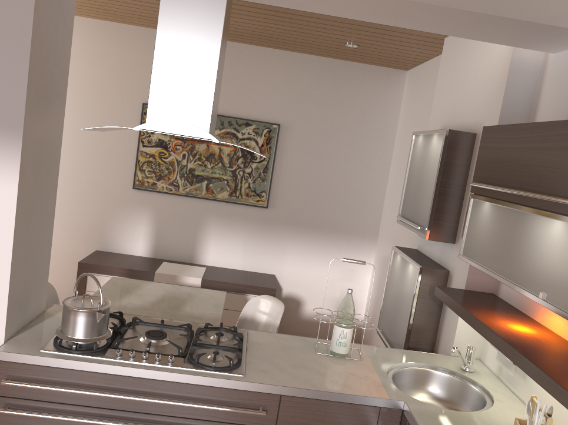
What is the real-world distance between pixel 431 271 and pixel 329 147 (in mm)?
2325

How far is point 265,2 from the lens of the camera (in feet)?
7.43

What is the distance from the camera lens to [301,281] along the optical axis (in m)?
5.09

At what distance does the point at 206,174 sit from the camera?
16.1 ft

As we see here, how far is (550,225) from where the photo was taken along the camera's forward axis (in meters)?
1.69

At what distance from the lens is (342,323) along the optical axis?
2382 millimetres

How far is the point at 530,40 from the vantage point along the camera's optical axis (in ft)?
7.32

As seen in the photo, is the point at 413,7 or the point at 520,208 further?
the point at 413,7

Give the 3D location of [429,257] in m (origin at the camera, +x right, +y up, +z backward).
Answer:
(0.89, -0.27, -3.18)

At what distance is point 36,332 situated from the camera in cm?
218

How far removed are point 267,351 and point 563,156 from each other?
144cm

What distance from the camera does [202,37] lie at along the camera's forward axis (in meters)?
2.00

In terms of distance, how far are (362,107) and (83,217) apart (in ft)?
9.24

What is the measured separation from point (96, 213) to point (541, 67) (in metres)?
3.91

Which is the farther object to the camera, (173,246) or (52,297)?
(173,246)

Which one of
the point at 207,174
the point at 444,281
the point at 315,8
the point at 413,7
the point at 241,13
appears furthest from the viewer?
the point at 207,174

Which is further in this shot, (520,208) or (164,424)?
(164,424)

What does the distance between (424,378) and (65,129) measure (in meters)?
3.87

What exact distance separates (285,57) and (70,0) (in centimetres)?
281

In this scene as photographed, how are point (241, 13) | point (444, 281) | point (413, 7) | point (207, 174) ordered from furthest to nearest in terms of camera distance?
point (207, 174), point (241, 13), point (444, 281), point (413, 7)

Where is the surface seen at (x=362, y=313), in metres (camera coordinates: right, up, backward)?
(0.77, -1.00, -5.16)

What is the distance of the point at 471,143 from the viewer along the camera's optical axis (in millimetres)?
2759

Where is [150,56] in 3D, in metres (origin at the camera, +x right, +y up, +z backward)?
(-1.21, 1.42, -4.75)
